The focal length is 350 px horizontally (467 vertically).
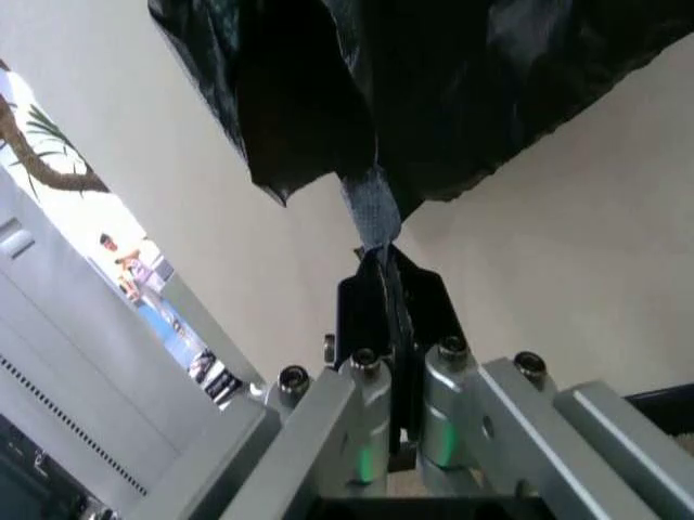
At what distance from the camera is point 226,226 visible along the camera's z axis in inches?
21.29

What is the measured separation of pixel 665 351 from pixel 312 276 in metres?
0.419

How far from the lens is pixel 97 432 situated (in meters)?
1.015

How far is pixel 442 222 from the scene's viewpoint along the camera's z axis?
1.307 ft

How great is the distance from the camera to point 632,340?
14.88 inches

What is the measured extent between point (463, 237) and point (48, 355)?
1.125 m

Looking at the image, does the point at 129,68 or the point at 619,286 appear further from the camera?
the point at 129,68

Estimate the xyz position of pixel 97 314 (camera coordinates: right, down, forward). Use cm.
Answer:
(-73.8, 11.9, 104.7)

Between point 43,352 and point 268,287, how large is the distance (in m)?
0.811

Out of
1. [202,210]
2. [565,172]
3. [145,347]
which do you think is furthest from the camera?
[145,347]

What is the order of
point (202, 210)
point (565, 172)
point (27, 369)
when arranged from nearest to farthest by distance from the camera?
point (565, 172) → point (202, 210) → point (27, 369)

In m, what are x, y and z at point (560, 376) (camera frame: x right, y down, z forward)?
(0.270, 0.107, 0.436)

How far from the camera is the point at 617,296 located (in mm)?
361

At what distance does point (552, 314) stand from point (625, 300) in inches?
2.65

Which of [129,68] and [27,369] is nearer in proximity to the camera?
[129,68]

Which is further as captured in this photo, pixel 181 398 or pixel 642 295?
pixel 181 398

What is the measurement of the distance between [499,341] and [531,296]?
6.8 centimetres

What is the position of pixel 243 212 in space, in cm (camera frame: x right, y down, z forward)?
(-14.5, -5.3, 51.2)

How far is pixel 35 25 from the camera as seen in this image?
1.574 feet

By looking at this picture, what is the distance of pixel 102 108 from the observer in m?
0.514

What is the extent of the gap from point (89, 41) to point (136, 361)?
0.842 meters

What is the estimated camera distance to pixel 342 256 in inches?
18.96

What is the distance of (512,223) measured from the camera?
1.208 feet
